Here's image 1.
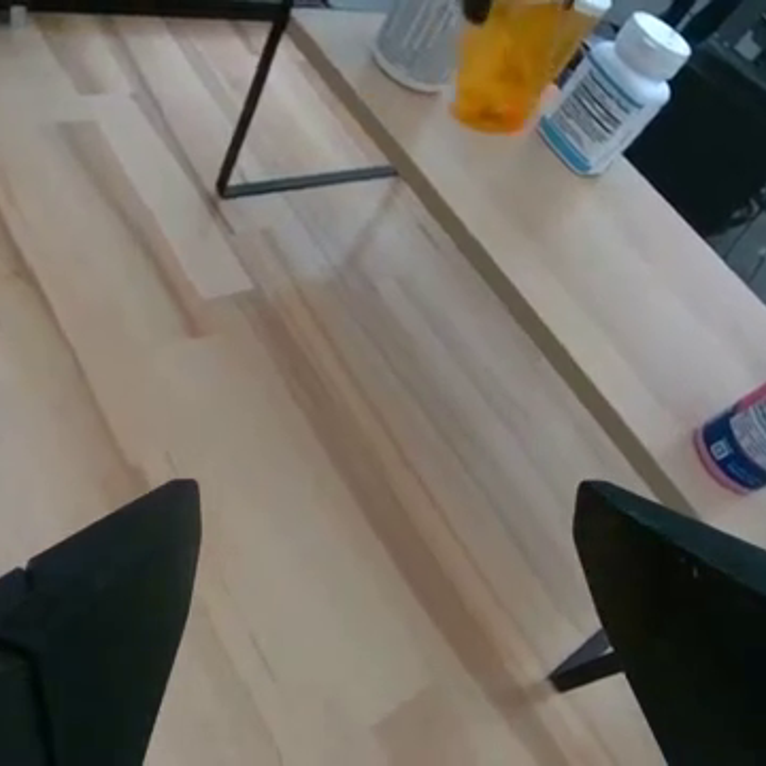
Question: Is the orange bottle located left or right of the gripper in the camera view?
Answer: Right.

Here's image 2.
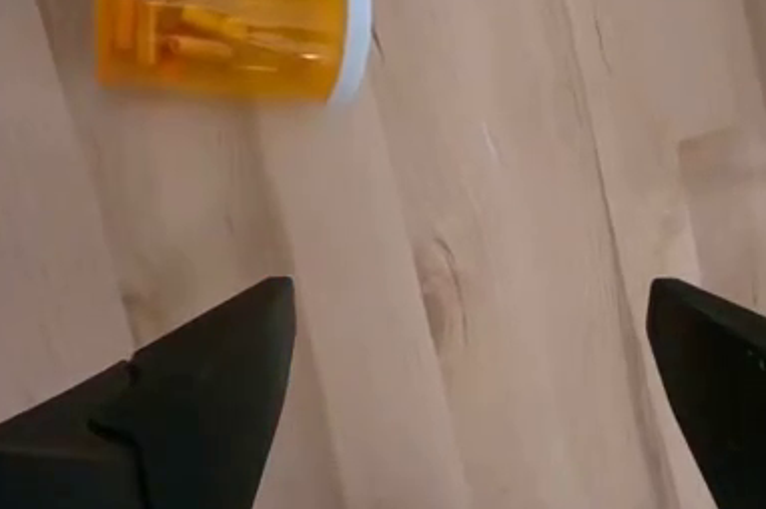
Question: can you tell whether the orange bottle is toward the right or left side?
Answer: Left.

